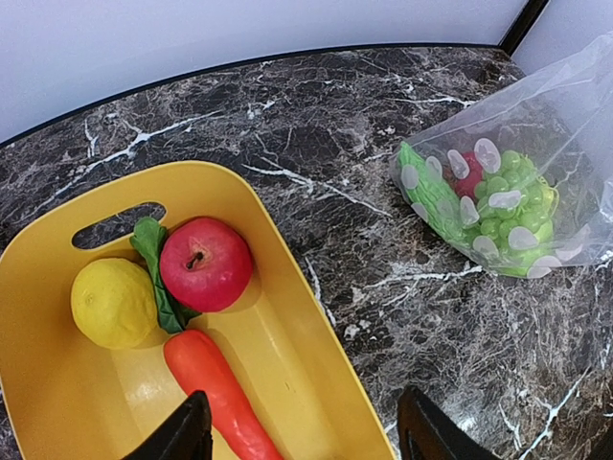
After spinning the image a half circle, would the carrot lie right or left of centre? right
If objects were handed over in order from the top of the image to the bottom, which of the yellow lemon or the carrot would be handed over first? the yellow lemon
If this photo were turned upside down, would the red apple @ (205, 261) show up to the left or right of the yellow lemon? left
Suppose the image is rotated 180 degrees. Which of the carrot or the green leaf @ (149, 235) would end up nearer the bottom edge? the green leaf
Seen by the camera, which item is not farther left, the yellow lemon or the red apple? the red apple
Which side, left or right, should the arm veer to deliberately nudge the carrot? left
